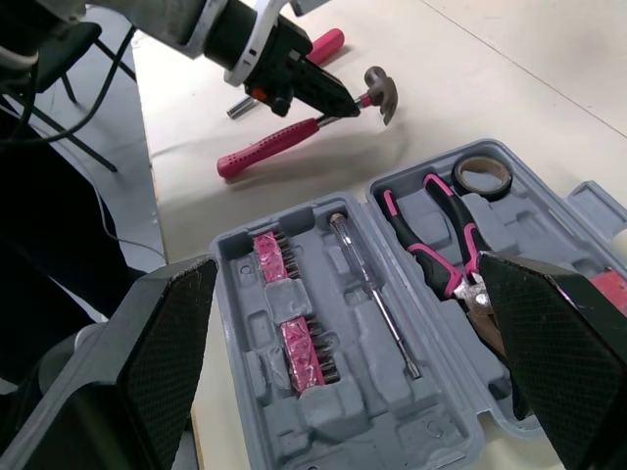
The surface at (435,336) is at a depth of 0.230 metres.
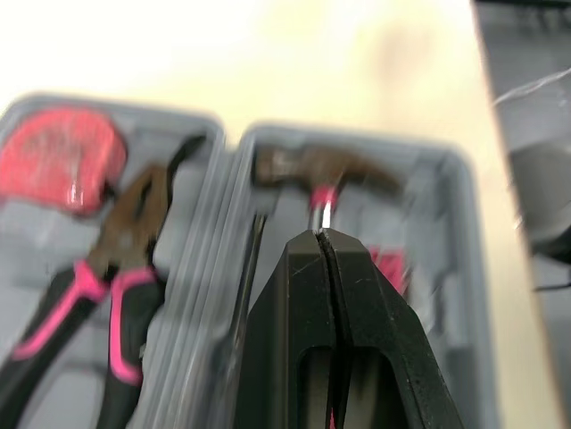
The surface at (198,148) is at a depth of 0.192 metres.
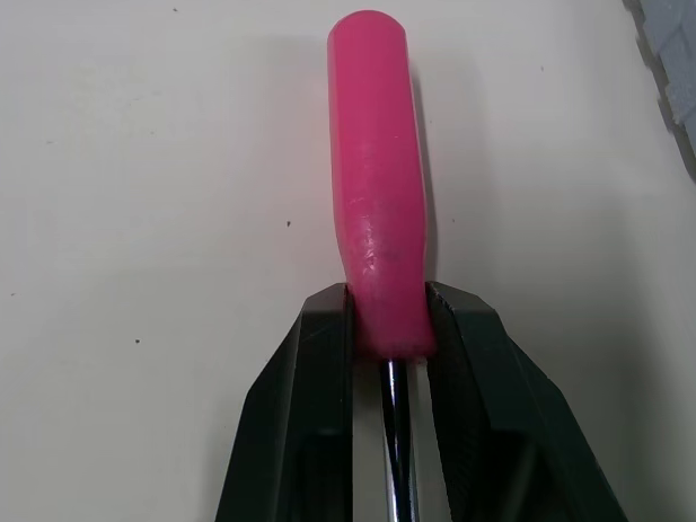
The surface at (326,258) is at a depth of 0.106 metres.
